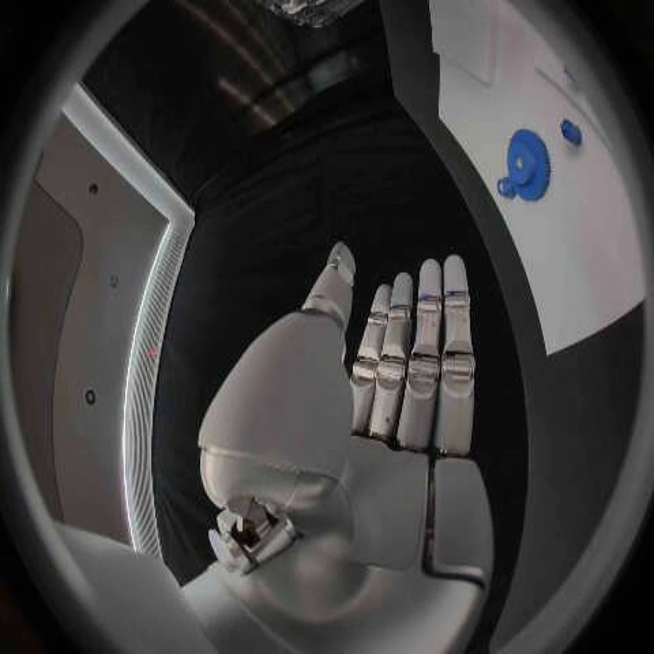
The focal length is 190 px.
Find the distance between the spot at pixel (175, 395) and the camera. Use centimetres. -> 87.2
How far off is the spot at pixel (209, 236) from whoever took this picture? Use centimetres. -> 113.1
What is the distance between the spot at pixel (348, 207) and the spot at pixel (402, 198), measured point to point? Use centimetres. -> 23.4
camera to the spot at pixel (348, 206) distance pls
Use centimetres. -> 73.0
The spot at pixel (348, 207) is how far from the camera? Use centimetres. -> 72.7
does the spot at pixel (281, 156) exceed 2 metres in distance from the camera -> No
